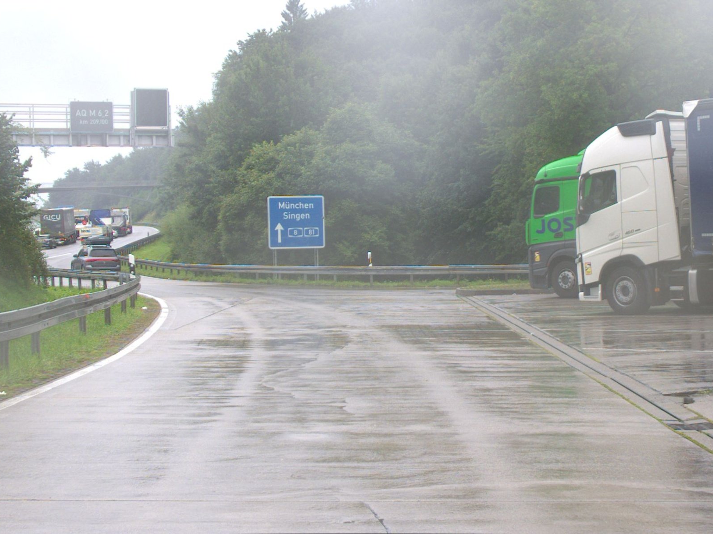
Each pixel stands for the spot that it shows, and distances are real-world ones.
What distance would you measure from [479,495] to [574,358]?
1158 cm

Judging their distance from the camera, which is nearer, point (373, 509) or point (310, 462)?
point (373, 509)

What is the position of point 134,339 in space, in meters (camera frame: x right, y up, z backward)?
(-3.55, -1.16, -24.44)

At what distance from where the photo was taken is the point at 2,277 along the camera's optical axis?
3502 cm

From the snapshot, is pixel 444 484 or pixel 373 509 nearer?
pixel 373 509

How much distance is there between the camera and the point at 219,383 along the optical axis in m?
16.9

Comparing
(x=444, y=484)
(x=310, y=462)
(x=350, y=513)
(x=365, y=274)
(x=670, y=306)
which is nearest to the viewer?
(x=350, y=513)

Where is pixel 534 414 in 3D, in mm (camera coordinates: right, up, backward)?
(1604, -1321, -13797)

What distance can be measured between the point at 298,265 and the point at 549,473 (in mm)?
61886

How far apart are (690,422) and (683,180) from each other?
16704mm

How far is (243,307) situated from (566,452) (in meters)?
26.8

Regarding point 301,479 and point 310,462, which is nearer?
point 301,479

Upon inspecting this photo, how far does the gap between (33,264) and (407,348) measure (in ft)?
70.2

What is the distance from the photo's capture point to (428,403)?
14414 millimetres

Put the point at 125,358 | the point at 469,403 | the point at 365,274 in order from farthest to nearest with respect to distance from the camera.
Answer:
1. the point at 365,274
2. the point at 125,358
3. the point at 469,403

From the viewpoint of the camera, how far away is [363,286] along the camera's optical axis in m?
59.6

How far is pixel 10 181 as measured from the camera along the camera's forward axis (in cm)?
3607

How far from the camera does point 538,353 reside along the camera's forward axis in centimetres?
2164

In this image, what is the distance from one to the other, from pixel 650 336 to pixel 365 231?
4130 cm

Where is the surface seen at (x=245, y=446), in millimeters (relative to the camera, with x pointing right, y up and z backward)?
(-835, -1339, -11465)

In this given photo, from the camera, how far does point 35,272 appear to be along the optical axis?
41.6m

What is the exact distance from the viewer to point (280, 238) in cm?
6607

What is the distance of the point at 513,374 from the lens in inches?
706
